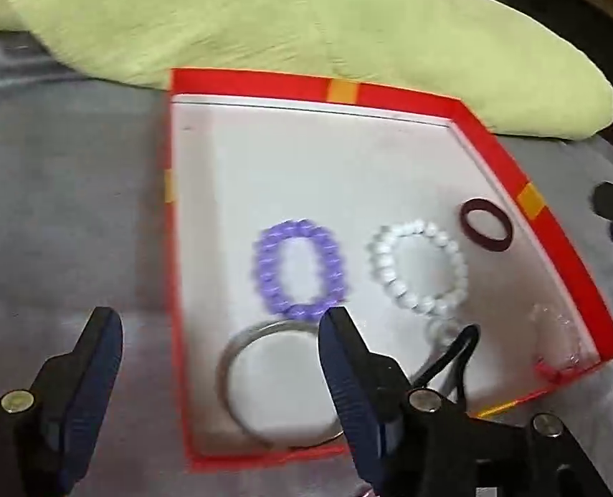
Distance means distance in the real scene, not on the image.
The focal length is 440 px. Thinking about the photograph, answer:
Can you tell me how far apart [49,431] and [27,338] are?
133mm

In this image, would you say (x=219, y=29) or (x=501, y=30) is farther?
(x=501, y=30)

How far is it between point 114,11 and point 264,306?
242mm

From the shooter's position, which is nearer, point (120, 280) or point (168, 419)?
point (168, 419)

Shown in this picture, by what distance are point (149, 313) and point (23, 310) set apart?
0.06 metres

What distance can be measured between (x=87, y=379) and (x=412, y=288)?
0.20 metres

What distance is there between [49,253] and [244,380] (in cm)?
12.1

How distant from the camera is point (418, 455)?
7.2 cm

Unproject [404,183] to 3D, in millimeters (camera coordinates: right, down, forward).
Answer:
(71, -45, 309)

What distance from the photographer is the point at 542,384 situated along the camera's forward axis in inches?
8.92

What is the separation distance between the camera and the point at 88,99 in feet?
0.97

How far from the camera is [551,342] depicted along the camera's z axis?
0.808 feet

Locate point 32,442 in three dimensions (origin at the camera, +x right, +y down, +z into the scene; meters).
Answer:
(-0.047, 0.037, 0.063)

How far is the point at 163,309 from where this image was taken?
20.5 centimetres

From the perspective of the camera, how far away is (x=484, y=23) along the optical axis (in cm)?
39.9

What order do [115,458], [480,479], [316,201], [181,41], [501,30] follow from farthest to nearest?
[501,30] → [181,41] → [316,201] → [115,458] → [480,479]

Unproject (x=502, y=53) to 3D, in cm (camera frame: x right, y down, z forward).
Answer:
(21.0, -18.8, 38.6)

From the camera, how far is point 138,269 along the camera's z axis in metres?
0.21

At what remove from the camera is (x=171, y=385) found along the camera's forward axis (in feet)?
0.59

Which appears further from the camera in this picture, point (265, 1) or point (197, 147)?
point (265, 1)

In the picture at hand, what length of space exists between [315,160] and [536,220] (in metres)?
0.18

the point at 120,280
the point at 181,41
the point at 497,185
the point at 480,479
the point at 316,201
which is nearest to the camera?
the point at 480,479

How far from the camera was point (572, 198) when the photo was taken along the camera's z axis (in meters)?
0.39
